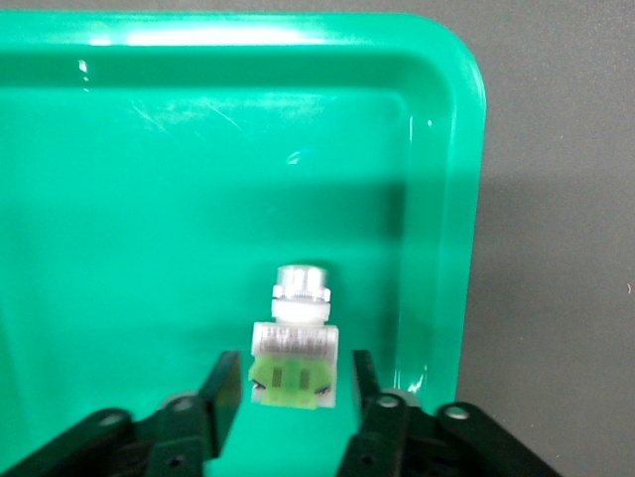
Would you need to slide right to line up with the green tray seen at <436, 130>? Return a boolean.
true

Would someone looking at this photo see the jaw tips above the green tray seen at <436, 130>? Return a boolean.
False.

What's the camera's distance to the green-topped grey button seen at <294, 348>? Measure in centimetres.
That's 18 centimeters.

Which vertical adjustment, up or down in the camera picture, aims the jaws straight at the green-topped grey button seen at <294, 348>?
Shift up, then it points at the green-topped grey button seen at <294, 348>.

